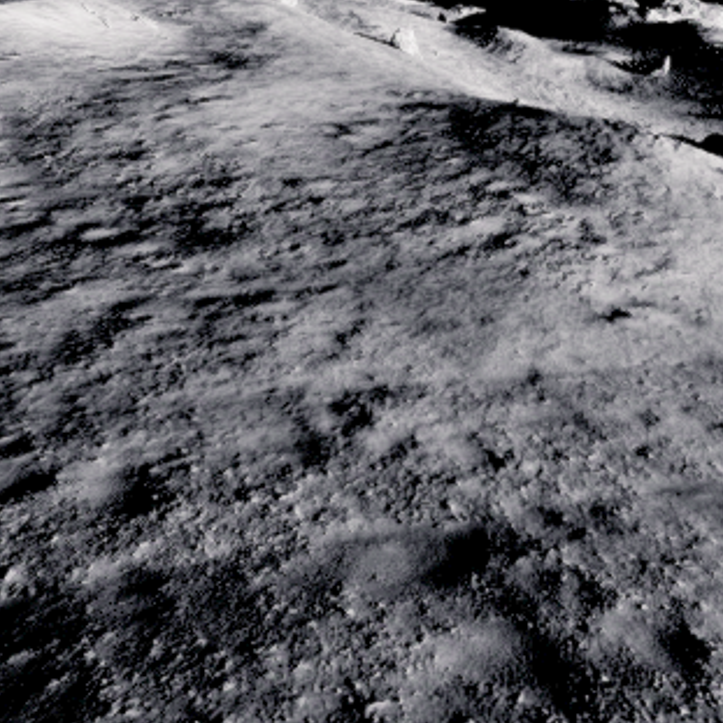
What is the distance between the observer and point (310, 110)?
3270cm

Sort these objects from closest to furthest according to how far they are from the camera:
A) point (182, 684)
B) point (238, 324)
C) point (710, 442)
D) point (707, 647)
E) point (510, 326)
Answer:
point (182, 684)
point (707, 647)
point (710, 442)
point (238, 324)
point (510, 326)

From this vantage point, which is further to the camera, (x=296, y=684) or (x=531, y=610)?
(x=531, y=610)

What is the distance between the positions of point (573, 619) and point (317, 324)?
821 centimetres

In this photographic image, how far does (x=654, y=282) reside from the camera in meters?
18.1

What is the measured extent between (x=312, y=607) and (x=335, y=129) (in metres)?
27.2

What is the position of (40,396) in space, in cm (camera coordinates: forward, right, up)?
(900, -388, -46)

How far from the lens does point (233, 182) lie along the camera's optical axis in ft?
74.6

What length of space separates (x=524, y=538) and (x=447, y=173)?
66.8 feet

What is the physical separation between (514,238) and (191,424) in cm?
1362

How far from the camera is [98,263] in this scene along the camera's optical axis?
15133 mm

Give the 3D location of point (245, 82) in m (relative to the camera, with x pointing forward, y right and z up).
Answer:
(36.53, -5.40, 12.67)

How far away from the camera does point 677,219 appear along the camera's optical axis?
23.7 m

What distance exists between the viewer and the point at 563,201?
24053 mm

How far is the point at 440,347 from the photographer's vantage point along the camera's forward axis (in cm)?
1266

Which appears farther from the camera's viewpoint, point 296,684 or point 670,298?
point 670,298

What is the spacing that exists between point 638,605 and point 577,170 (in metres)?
23.6

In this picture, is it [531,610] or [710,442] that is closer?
[531,610]

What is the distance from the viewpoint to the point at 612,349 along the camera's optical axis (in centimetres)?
1364

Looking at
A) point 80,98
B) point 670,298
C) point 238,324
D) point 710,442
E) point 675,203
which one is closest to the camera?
point 710,442

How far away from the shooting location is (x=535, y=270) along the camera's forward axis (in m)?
17.6

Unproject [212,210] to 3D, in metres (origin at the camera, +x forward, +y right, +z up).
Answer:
(20.03, -3.87, 3.81)

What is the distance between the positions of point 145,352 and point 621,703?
323 inches
